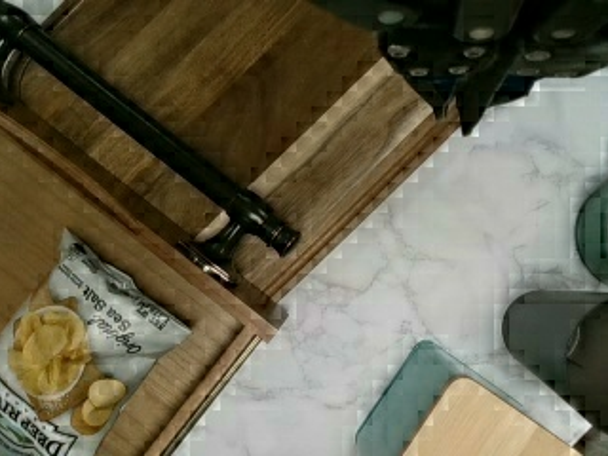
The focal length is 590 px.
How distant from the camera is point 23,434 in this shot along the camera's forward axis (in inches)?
17.74

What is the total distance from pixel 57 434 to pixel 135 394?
0.207 ft

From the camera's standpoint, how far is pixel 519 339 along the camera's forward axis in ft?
1.51

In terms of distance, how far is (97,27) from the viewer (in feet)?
1.69

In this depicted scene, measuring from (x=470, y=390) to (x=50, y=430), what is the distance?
1.001 feet

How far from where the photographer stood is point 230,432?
0.52 m

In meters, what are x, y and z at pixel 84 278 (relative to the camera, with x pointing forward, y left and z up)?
(0.453, 0.164, -0.038)

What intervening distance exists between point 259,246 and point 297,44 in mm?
177

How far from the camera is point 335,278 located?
0.52 metres

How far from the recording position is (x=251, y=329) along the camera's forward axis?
405 mm

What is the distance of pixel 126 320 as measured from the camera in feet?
1.47

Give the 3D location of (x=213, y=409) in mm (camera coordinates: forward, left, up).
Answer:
(520, 78, -158)

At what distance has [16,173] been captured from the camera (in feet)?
1.64

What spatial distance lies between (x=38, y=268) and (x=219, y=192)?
0.564 feet

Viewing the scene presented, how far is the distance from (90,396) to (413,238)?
0.949 feet

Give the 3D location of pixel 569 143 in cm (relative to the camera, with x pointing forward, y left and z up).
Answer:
(51.4, -23.8, 7.6)

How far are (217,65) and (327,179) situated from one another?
0.14 metres

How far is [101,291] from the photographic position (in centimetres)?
44.8
